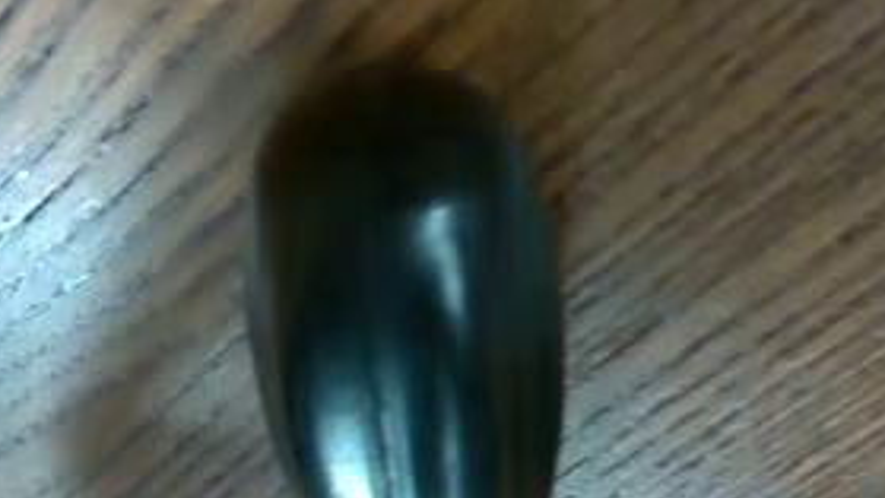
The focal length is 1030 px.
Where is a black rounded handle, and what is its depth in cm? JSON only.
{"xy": [404, 255], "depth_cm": 7.1}
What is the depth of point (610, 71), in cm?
7.9
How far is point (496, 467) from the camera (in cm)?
7.6
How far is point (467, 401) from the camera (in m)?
0.074
